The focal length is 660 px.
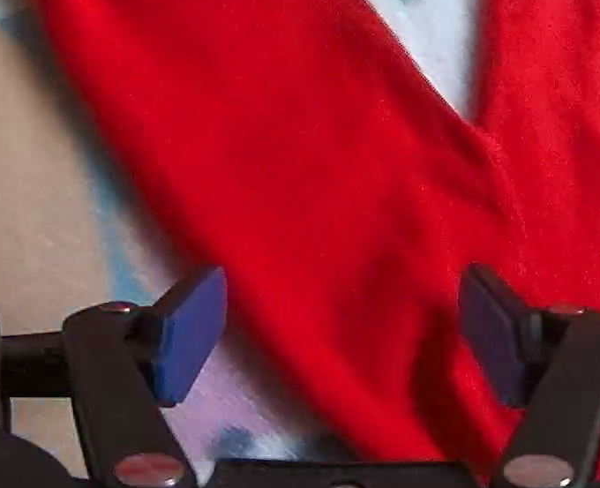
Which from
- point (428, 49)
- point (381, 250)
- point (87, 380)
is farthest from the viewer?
point (428, 49)

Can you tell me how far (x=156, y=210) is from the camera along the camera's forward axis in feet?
0.670

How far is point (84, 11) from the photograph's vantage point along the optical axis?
19.9cm

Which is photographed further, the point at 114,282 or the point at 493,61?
the point at 493,61

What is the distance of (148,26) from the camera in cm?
21.1

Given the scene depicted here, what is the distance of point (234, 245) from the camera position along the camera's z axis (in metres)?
0.208

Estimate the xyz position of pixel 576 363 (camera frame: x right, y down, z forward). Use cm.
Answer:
(3.8, 1.8, 8.5)

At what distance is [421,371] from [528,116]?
131mm

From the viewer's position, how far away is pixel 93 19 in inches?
7.90

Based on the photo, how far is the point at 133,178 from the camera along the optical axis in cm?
20.4

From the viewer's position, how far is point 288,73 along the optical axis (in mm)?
231

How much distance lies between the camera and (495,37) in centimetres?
28.5

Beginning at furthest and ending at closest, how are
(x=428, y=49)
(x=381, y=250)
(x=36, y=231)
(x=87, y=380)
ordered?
(x=428, y=49), (x=381, y=250), (x=36, y=231), (x=87, y=380)

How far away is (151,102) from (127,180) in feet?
0.086

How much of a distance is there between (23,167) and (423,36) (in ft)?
0.584

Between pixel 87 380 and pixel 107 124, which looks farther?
pixel 107 124

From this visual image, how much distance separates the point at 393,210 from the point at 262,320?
0.065 m

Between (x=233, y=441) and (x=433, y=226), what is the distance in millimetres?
106

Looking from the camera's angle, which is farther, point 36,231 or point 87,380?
point 36,231

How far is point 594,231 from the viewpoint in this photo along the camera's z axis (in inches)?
11.15

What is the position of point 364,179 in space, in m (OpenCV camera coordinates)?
(0.023, -0.023, 0.235)

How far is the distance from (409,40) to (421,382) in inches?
5.73

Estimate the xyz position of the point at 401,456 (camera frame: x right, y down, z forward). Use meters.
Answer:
(0.033, 0.073, 0.213)
